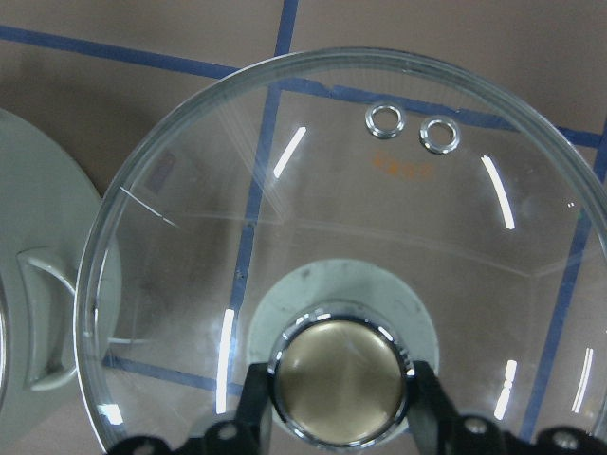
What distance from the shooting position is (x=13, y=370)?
0.712 ft

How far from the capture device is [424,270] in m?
0.316

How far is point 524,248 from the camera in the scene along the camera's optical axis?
1.021 feet

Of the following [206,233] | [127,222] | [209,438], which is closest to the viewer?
[209,438]

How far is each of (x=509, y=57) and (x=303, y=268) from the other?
0.241 m

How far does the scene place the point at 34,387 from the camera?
228 millimetres

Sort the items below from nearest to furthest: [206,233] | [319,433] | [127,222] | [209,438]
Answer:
[209,438]
[319,433]
[127,222]
[206,233]

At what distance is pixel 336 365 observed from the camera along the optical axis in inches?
5.38

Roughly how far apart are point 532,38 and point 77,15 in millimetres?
325

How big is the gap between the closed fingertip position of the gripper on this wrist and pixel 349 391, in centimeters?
2.5

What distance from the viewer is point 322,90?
30.4 cm

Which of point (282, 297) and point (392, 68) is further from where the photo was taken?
point (392, 68)

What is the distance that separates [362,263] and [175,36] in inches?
9.82

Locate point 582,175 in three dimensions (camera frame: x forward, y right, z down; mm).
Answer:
(179, 112, -20)

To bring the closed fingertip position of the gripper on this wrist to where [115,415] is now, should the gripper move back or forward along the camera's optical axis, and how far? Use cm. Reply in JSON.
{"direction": "forward", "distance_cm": 4.0}

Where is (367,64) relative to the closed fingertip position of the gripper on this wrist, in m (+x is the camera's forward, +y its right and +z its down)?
(0.025, 0.014, -0.127)

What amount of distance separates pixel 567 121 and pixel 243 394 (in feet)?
0.957

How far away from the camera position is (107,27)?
1.050 feet

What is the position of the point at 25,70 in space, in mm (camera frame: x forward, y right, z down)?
(328, -214, -116)

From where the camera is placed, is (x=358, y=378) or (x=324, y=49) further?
(x=324, y=49)

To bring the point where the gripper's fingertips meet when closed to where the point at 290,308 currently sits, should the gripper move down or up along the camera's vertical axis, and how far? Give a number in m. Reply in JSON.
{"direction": "up", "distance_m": 0.030}

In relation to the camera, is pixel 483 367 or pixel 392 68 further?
pixel 483 367

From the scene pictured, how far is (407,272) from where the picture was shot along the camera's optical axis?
0.314 m

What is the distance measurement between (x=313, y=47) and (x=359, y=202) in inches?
4.53

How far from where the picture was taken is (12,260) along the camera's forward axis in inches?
8.44

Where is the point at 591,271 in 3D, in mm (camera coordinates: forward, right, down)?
(316, 204, 34)

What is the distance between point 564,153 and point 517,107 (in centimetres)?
2.7
